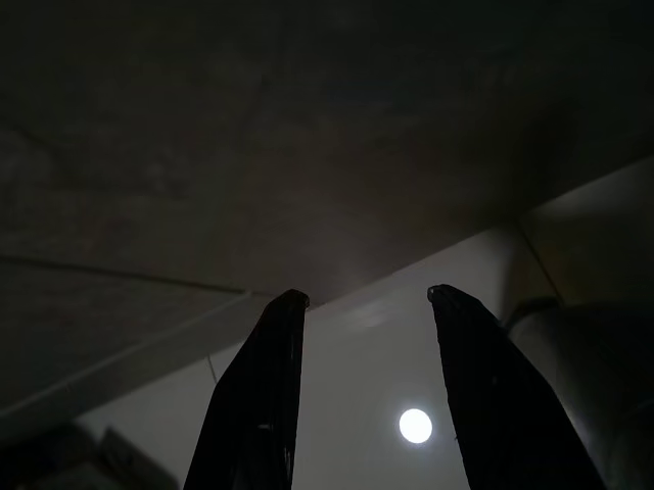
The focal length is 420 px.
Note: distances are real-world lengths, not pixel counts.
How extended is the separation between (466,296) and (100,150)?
0.492 feet

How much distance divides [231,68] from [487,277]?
1.783 feet

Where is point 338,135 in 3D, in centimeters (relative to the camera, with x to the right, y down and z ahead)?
(0.4, -5.8, 22.0)

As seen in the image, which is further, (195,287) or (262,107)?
(195,287)

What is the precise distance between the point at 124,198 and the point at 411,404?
0.551 m

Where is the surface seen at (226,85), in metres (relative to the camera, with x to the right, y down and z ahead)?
(-0.040, -0.060, 0.156)

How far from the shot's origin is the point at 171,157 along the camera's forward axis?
187 millimetres

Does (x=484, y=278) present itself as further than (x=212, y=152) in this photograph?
Yes

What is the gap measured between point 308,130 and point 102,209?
11.0cm

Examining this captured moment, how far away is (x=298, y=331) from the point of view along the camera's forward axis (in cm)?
9.5

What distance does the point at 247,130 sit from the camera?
0.614 feet

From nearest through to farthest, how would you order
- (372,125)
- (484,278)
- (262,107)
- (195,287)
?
(262,107)
(372,125)
(195,287)
(484,278)

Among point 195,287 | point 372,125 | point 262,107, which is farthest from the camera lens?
point 195,287

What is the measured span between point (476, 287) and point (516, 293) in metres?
0.056

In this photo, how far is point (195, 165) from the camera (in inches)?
7.85

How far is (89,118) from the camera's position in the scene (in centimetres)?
14.8

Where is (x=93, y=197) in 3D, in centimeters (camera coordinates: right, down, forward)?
(-11.2, -2.2, 19.4)

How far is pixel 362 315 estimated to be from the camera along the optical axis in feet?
2.170

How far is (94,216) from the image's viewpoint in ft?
0.687

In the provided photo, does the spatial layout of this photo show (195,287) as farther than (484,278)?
No

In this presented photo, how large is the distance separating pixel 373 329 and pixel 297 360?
1.900 feet

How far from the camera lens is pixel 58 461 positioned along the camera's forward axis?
805 millimetres

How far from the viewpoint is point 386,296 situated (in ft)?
2.155
